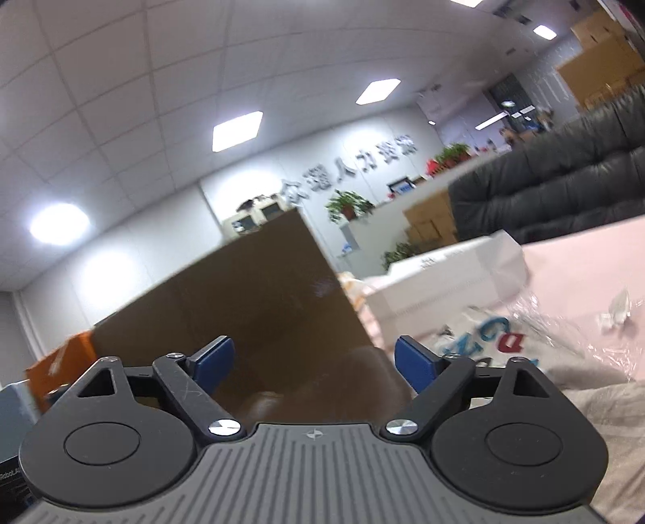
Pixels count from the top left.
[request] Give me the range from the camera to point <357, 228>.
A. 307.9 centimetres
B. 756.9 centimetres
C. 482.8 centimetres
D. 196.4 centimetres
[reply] A
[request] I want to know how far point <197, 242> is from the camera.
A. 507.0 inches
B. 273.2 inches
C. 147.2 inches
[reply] C
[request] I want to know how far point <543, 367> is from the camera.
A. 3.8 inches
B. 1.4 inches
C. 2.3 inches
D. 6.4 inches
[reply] D
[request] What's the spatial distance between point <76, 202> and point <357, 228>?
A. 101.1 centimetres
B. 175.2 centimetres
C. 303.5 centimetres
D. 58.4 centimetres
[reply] C
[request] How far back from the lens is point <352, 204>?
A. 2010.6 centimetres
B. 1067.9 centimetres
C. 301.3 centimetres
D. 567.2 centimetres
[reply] C
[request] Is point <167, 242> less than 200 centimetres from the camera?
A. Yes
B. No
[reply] B
